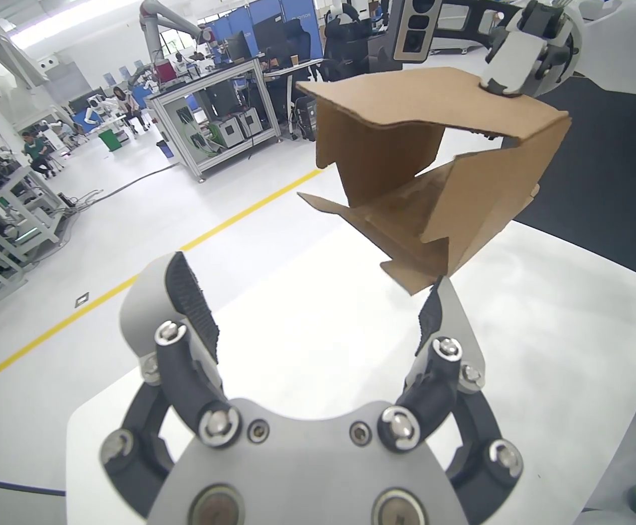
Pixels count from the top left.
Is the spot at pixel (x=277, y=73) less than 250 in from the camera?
yes
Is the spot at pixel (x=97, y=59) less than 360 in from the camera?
yes
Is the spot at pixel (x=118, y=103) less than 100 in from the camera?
no
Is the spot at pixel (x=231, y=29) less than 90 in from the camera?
no
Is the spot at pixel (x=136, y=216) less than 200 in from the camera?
yes
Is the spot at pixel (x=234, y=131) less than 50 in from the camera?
no
